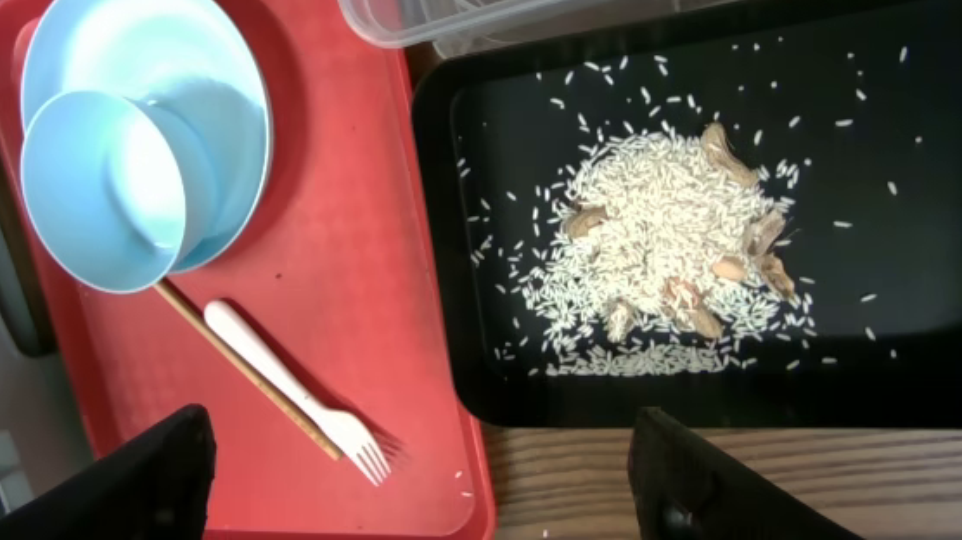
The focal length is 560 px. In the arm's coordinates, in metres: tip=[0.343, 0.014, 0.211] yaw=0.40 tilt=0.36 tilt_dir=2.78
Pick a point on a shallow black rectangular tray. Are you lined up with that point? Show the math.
Shallow black rectangular tray: pixel (469, 125)
Going straight down, the gripper lands at: (528, 221)
Gap right in the image ≈ -0.034 m
Gap up in the image ≈ 0.050 m
Image right, in the arm's axes = (cos(yaw), sin(yaw)) = (cos(0.40), sin(0.40)) = (0.921, 0.389)
Image up, in the arm's axes = (-sin(yaw), cos(yaw)) = (-0.389, 0.921)
Move = gap right × image right + gap up × image up = -0.034 × (0.921, 0.389) + 0.050 × (-0.389, 0.921) = (-0.051, 0.033) m
Goal = tip + move = (0.343, 0.014) + (-0.051, 0.033) = (0.292, 0.047) m
Distance to move = √((-0.051)² + 0.033²) = 0.061 m
Lined up (within 0.02 m)? 0.061 ≥ 0.02, so no
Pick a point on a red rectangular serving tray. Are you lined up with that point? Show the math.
Red rectangular serving tray: pixel (359, 229)
Going straight down, the gripper lands at: (528, 221)
Gap right in the image ≈ -0.099 m
Gap up in the image ≈ -0.010 m
Image right, in the arm's axes = (cos(yaw), sin(yaw)) = (cos(0.40), sin(0.40)) = (0.921, 0.389)
Image up, in the arm's axes = (-sin(yaw), cos(yaw)) = (-0.389, 0.921)
Move = gap right × image right + gap up × image up = -0.099 × (0.921, 0.389) + (-0.010) × (-0.389, 0.921) = (-0.087, -0.048) m
Goal = tip + move = (0.343, 0.014) + (-0.087, -0.048) = (0.256, -0.034) m
Distance to move = √((-0.087)² + (-0.048)²) = 0.099 m
Lined up (within 0.02 m)? 0.099 ≥ 0.02, so no
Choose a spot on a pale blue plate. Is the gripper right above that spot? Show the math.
Pale blue plate: pixel (203, 75)
Going straight down, the gripper lands at: (528, 221)
Gap right in the image ≈ -0.196 m
Gap up in the image ≈ 0.080 m
Image right, in the arm's axes = (cos(yaw), sin(yaw)) = (cos(0.40), sin(0.40)) = (0.921, 0.389)
Image up, in the arm's axes = (-sin(yaw), cos(yaw)) = (-0.389, 0.921)
Move = gap right × image right + gap up × image up = -0.196 × (0.921, 0.389) + 0.080 × (-0.389, 0.921) = (-0.212, -0.003) m
Goal = tip + move = (0.343, 0.014) + (-0.212, -0.003) = (0.131, 0.011) m
Distance to move = √((-0.212)² + (-0.003)²) = 0.212 m
Lined up (within 0.02 m)? 0.212 ≥ 0.02, so no
